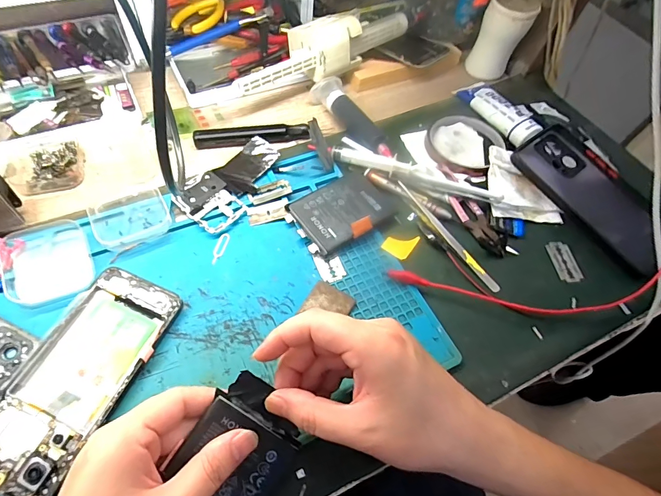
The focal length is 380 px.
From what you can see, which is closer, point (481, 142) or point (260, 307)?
point (260, 307)

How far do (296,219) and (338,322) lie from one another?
6.04 inches

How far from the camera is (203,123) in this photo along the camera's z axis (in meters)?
0.416

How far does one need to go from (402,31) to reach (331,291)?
347 millimetres

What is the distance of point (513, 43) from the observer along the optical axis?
0.487 metres

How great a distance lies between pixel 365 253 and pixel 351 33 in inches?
9.94

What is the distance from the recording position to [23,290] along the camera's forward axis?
281mm

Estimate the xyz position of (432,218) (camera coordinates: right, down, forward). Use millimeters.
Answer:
(95, -27, 369)

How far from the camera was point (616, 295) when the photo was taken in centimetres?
35.0

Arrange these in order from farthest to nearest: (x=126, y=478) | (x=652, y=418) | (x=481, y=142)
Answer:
(x=652, y=418)
(x=481, y=142)
(x=126, y=478)

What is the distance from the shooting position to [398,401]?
200 millimetres

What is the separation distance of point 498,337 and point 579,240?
136 mm

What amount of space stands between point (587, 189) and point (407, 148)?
0.614 feet

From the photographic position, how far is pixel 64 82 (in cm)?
42.4

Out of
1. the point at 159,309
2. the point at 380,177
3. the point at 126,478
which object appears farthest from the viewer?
the point at 380,177

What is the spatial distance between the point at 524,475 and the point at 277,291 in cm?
20.3

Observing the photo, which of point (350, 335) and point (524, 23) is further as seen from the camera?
point (524, 23)

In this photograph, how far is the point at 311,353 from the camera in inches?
9.43

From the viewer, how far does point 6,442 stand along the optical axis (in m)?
0.226

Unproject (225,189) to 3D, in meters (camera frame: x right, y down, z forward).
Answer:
(-0.102, -0.055, 0.359)

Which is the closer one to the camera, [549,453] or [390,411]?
[390,411]

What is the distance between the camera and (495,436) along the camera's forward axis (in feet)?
0.689

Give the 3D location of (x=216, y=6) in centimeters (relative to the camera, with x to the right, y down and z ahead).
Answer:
(-14.3, -29.8, 47.2)
